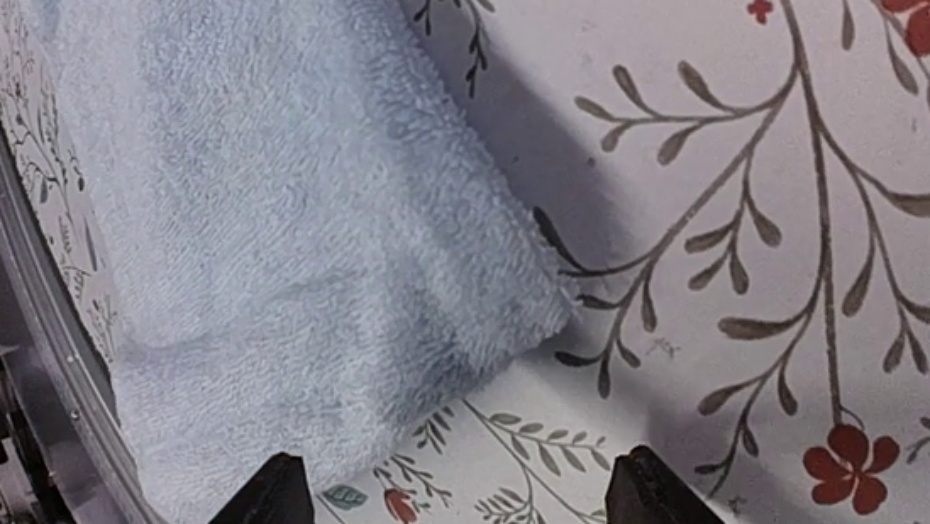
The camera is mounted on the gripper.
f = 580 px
Project the fingertip-to-light blue towel at [331, 265] vector onto the approach axis: how long is it? About 1.6 inches.
wrist cam says up or down from the gripper axis for the light blue towel at [331, 265]? In the picture, up.
Determine the left-right offset of the light blue towel at [331, 265] from the fingertips. 1.1 inches to the left.
